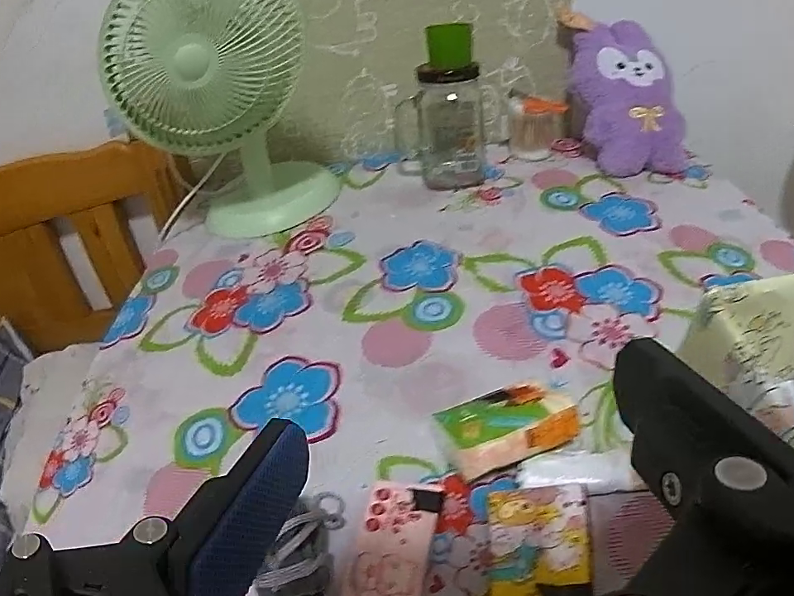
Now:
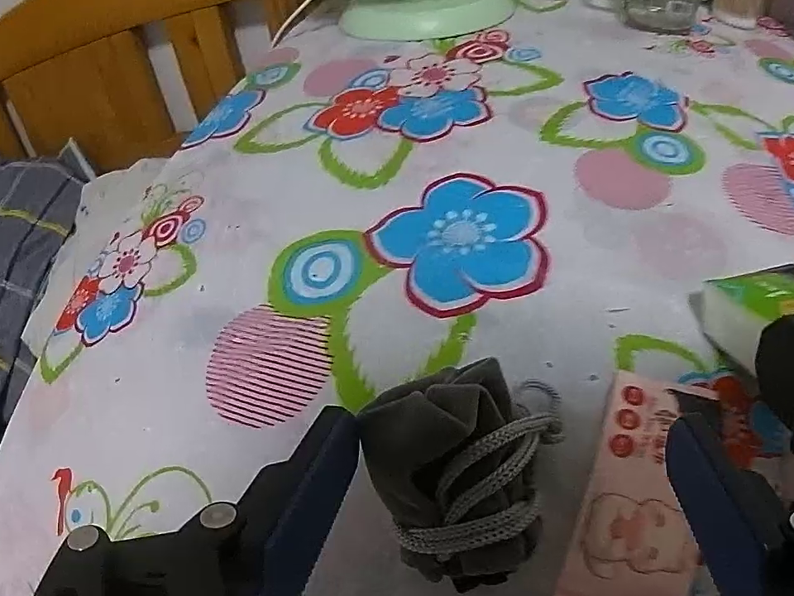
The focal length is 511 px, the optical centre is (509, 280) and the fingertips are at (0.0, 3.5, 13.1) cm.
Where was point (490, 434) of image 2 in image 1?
[289, 520]
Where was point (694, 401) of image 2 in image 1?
[426, 493]
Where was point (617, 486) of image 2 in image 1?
[369, 548]
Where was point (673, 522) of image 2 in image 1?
[403, 566]
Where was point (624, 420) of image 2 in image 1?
[375, 509]
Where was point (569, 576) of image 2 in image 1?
out of view
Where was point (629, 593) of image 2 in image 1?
out of view
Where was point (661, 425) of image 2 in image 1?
[399, 510]
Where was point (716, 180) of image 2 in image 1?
[469, 327]
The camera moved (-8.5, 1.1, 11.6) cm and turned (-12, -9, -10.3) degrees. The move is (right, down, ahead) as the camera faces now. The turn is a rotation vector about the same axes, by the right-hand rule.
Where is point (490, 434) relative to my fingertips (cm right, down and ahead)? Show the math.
In image 1: (289, 520)
Lens distortion: too large to triangulate
Depth ≈ 12.1 cm
Right of the camera ≈ -0.4 cm
Down from the camera ≈ 3.8 cm
Offset = (right, down, depth) - fingertips = (-0.4, 3.8, 12.1) - (0.0, 3.5, 13.1) = (-0.4, 0.3, -1.0) cm
Between the fingers? yes
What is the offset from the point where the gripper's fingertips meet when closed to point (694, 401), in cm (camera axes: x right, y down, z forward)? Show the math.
In image 1: (426, 493)
Lens distortion: too large to triangulate
Depth ≈ 17.2 cm
Right of the camera ≈ 6.7 cm
Down from the camera ≈ 4.3 cm
Offset = (right, down, depth) - fingertips = (6.7, 4.3, 17.2) - (0.0, 3.5, 13.1) = (6.7, 0.8, 4.1) cm
Between the fingers? no
